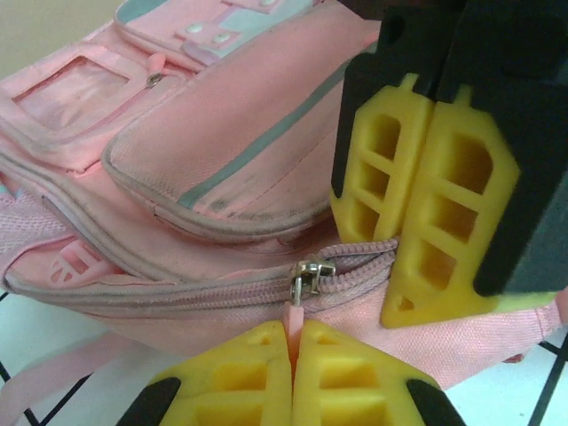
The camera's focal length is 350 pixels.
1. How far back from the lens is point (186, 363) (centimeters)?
7.0cm
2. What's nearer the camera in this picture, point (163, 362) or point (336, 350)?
point (336, 350)
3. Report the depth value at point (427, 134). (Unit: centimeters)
7.4cm
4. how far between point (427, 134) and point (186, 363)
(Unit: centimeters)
6.9cm
